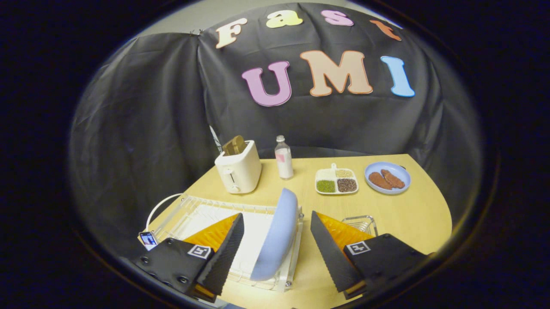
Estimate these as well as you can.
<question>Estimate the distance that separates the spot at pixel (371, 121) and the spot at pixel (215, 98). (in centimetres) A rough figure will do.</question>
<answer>approximately 96cm</answer>
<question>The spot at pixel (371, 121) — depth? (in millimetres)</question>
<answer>approximately 628mm</answer>
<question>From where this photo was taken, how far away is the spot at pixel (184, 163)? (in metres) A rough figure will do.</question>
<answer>approximately 0.69m</answer>
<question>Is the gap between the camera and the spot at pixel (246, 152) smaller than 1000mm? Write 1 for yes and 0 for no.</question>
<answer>1</answer>
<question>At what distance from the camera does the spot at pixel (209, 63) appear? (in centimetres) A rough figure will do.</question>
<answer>approximately 65cm</answer>
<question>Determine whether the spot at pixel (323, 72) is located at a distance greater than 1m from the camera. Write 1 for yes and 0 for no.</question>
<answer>0</answer>
